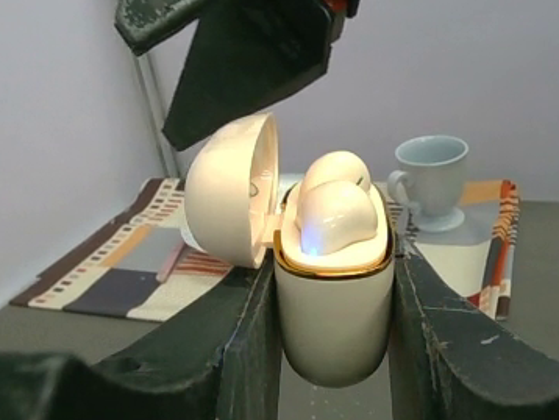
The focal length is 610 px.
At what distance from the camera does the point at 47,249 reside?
0.855 m

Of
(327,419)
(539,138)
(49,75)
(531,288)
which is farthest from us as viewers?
(49,75)

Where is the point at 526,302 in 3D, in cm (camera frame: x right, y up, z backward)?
(24.3, -9.0, -58.5)

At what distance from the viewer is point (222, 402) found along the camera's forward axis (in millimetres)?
72

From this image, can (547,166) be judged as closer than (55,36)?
Yes

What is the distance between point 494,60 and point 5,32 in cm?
61.5

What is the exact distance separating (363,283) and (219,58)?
0.200 metres

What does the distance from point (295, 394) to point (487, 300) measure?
0.205m

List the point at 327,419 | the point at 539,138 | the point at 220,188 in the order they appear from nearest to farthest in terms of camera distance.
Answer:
the point at 220,188
the point at 327,419
the point at 539,138

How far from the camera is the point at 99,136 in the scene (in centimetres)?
92.7

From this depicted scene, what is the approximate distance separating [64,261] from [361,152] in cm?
43.4

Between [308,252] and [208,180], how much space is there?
22 millimetres

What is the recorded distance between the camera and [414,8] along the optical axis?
76.4 centimetres

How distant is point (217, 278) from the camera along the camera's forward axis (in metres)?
0.721

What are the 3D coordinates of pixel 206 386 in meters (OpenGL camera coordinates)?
(-0.008, -0.019, -0.067)

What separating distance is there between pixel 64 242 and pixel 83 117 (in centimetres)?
17.9

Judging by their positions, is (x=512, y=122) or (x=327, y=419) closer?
(x=327, y=419)

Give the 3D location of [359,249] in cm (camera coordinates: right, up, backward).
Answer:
(1.5, -0.7, -11.0)

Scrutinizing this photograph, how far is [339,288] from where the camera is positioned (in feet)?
0.348

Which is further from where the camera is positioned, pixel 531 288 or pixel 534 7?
pixel 534 7

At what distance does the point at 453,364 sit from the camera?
7.4 centimetres

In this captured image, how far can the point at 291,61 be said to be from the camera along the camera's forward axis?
28.7cm

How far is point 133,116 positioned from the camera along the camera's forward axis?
98.7 cm
